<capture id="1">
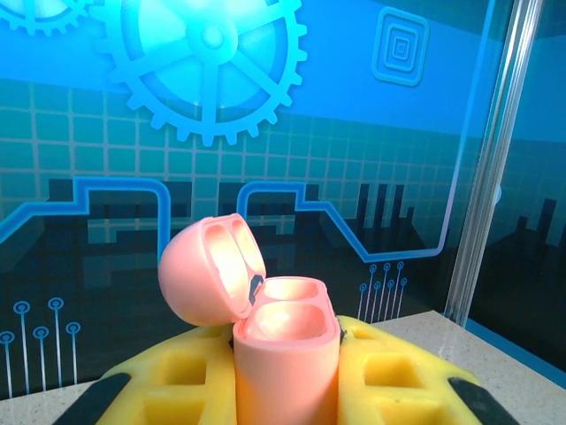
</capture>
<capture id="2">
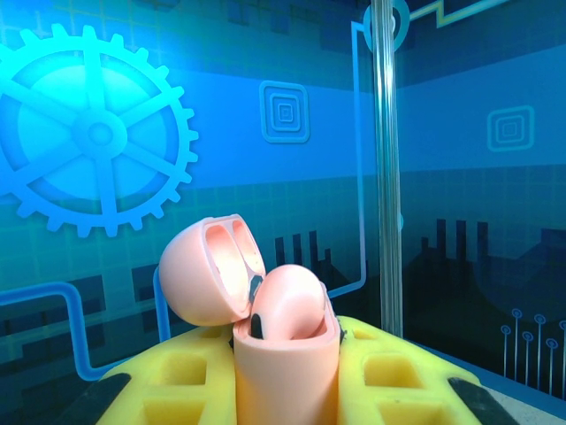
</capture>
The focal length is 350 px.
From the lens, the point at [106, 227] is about 49.3 cm away.
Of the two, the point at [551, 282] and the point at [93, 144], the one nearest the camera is the point at [93, 144].
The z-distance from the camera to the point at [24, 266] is 43.7 cm.
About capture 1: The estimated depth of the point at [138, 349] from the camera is 51.9 cm.
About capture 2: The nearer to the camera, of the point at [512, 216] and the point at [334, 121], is the point at [512, 216].
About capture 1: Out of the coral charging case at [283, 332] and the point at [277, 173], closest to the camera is the coral charging case at [283, 332].
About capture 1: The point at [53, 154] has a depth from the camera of 41.7 cm.
